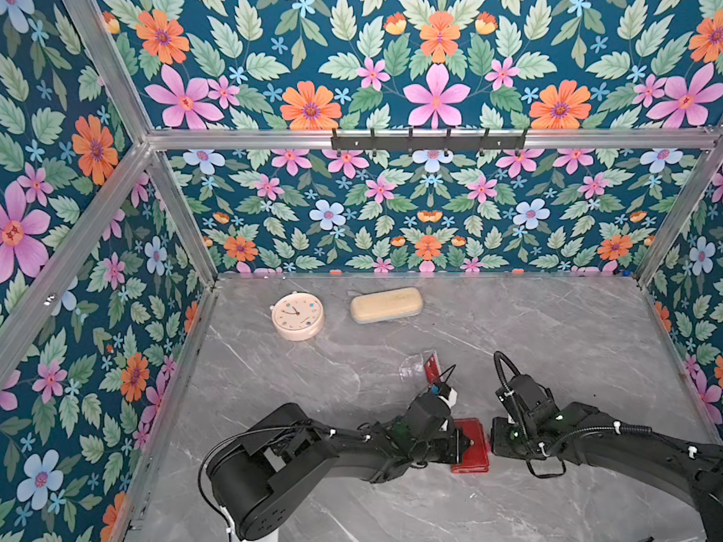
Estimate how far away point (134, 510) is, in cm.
90.3
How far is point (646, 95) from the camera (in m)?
0.894
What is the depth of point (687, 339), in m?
1.096
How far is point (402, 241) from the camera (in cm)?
119.2
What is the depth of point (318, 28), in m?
0.799
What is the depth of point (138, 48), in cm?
82.8
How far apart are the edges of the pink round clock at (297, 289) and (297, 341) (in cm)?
14.0
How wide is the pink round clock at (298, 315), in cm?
13.8
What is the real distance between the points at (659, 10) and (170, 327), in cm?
118.9
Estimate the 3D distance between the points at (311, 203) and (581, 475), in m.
0.844
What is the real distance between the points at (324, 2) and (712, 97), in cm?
75.8
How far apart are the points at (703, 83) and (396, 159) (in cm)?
61.4
